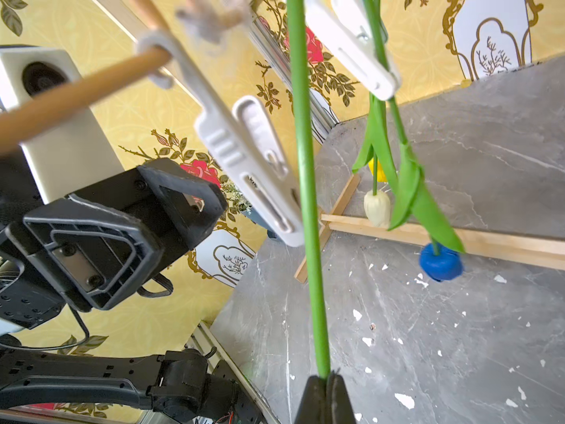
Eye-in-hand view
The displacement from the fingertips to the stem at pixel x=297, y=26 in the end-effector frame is 0.007 m left, 0.102 m up and 0.019 m forward.
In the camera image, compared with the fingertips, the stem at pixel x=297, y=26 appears higher.
